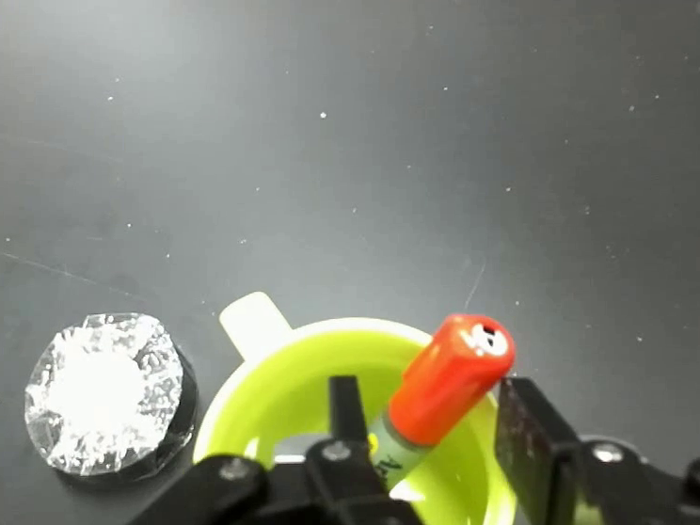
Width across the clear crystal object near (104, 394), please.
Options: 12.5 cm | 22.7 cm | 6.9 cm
6.9 cm
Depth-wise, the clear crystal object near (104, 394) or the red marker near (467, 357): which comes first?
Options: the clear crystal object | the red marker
the red marker
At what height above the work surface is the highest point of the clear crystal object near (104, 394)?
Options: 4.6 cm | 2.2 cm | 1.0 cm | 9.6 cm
2.2 cm
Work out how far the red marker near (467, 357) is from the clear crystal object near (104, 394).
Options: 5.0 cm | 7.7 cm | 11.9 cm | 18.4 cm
18.4 cm
